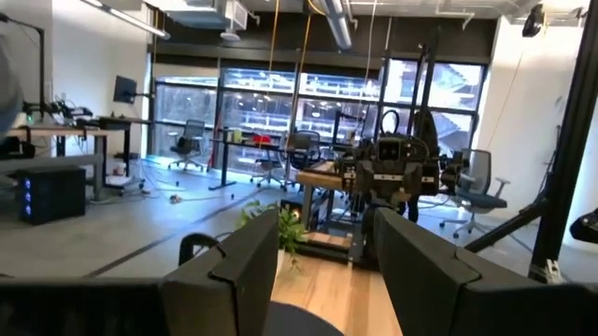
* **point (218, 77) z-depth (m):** 5.293
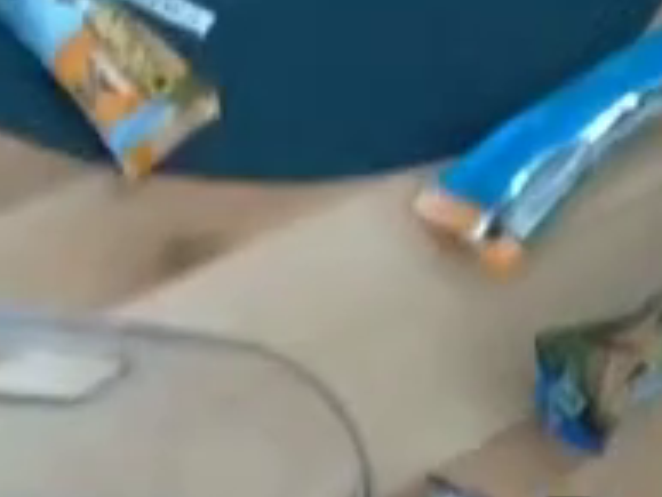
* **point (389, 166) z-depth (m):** 0.370
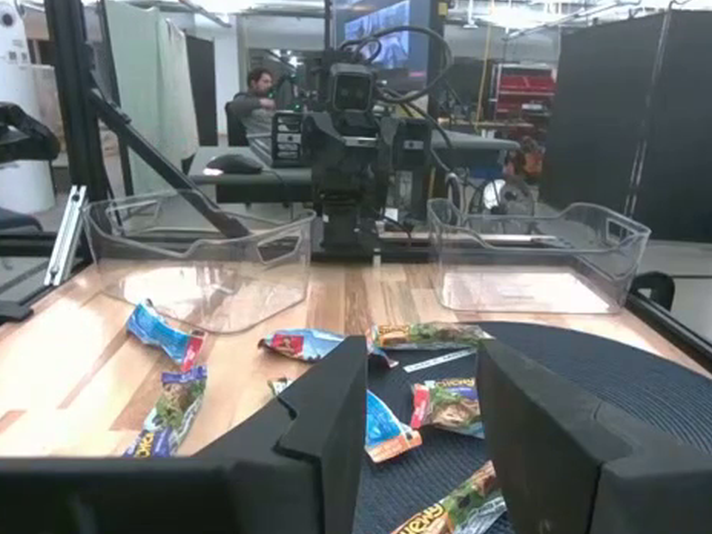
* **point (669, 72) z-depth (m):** 3.578
